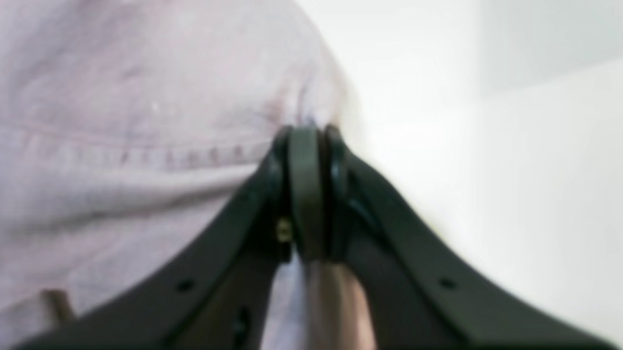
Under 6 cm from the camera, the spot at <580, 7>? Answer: No
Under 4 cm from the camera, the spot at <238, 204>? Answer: No
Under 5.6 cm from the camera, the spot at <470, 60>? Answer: No
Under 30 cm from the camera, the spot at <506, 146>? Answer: Yes
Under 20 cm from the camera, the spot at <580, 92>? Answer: Yes
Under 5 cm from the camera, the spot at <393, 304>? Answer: No
